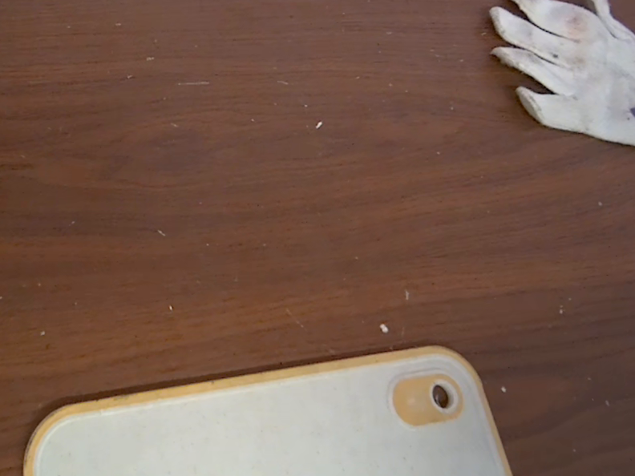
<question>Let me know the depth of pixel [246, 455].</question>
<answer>About 0.287 meters</answer>
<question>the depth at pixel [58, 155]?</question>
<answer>About 0.291 meters</answer>
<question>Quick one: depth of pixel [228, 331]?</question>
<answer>About 0.305 meters</answer>
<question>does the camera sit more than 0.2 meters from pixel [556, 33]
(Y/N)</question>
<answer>Y</answer>
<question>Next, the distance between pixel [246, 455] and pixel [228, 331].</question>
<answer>About 0.059 meters</answer>
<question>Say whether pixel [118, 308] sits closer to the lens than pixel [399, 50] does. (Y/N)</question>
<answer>Y</answer>
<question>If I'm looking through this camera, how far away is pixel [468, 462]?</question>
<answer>About 0.338 meters</answer>
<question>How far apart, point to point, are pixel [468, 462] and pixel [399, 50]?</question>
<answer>About 0.257 meters</answer>
